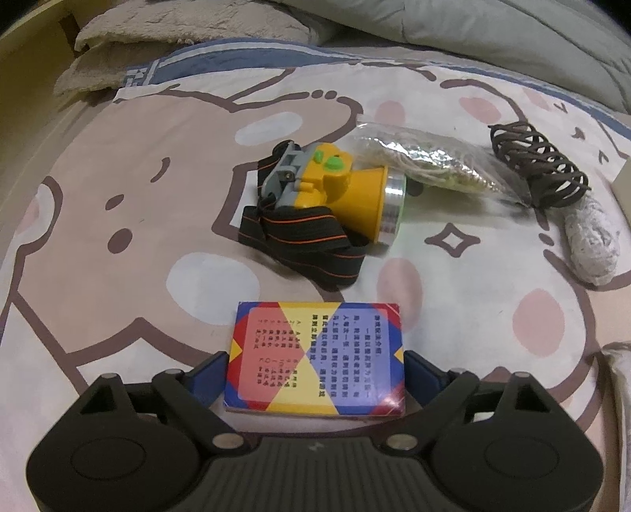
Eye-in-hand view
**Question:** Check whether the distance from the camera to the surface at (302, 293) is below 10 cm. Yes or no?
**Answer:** No

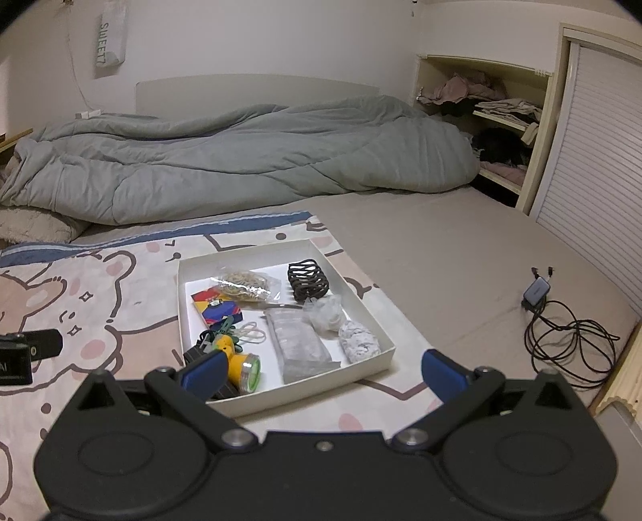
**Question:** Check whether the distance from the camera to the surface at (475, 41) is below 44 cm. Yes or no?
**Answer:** No

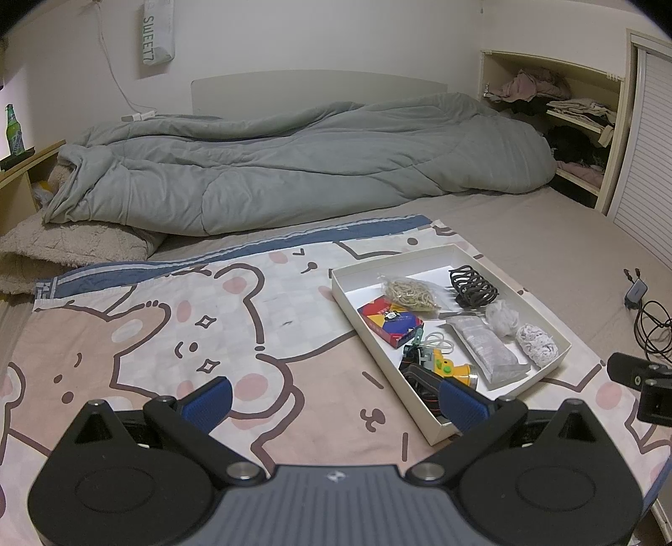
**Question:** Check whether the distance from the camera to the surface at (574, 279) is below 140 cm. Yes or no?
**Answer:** Yes

